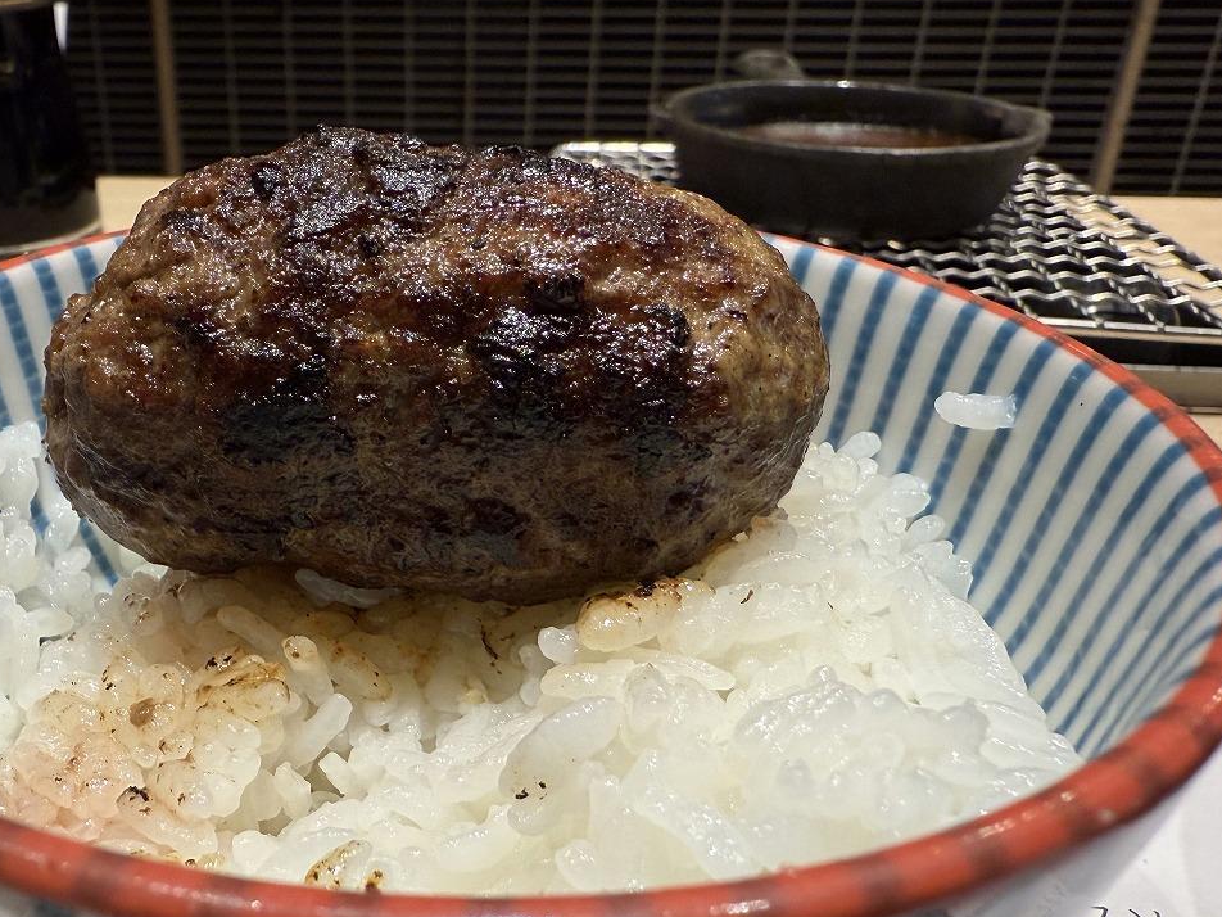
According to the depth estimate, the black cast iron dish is eighteen inches from the camera.
